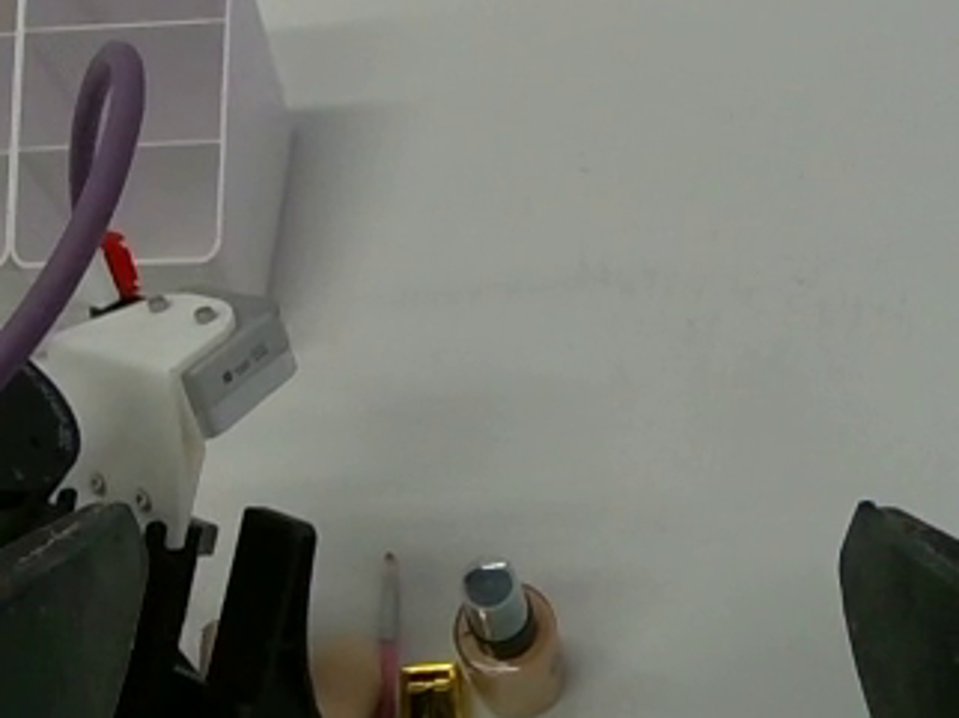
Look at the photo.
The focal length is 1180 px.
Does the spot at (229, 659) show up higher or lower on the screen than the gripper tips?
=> lower
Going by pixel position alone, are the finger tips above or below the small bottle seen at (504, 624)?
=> above
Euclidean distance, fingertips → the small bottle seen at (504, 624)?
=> 242 millimeters
